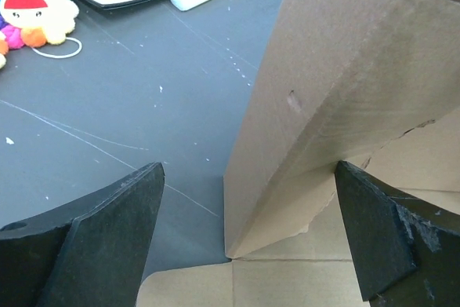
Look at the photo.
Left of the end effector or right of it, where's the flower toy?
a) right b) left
b
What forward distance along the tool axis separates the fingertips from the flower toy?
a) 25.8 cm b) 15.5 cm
b
